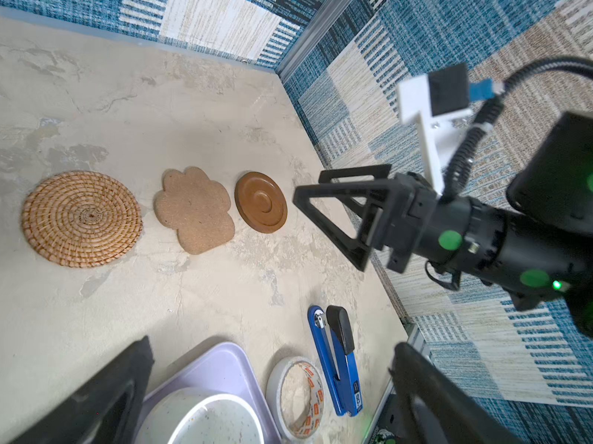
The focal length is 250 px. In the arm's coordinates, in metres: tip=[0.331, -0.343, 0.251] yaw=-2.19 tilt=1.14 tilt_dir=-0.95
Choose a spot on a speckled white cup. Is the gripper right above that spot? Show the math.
Speckled white cup: at (207, 423)
Spot straight below the gripper: (132, 375)
Offset right in the picture ~ 0.083 m
Offset up in the picture ~ -0.040 m
Picture right, in the arm's axes = (cos(yaw), sin(yaw)) = (cos(-2.19), sin(-2.19)) = (-0.580, -0.814)
Picture up, in the arm's axes = (-sin(yaw), cos(yaw)) = (0.814, -0.580)
Move = offset right * picture right + offset up * picture up = 0.083 * (-0.580, -0.814) + (-0.040) * (0.814, -0.580) = (-0.081, -0.044) m
Goal = tip + move = (0.331, -0.343) + (-0.081, -0.044) = (0.250, -0.387) m
Distance to move = sqrt((-0.081)**2 + (-0.044)**2) = 0.092 m
Lined up (within 0.02 m)? 0.092 >= 0.02, so no
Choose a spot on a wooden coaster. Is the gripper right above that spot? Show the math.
Wooden coaster: at (192, 205)
Spot straight below the gripper: (132, 375)
Offset right in the picture ~ 0.024 m
Offset up in the picture ~ 0.197 m
Picture right, in the arm's axes = (cos(yaw), sin(yaw)) = (cos(-2.19), sin(-2.19)) = (-0.580, -0.814)
Picture up, in the arm's axes = (-sin(yaw), cos(yaw)) = (0.814, -0.580)
Move = offset right * picture right + offset up * picture up = 0.024 * (-0.580, -0.814) + 0.197 * (0.814, -0.580) = (0.146, -0.134) m
Goal = tip + move = (0.331, -0.343) + (0.146, -0.134) = (0.477, -0.477) m
Distance to move = sqrt(0.146**2 + (-0.134)**2) = 0.198 m
Lined up (within 0.02 m)? 0.198 >= 0.02, so no
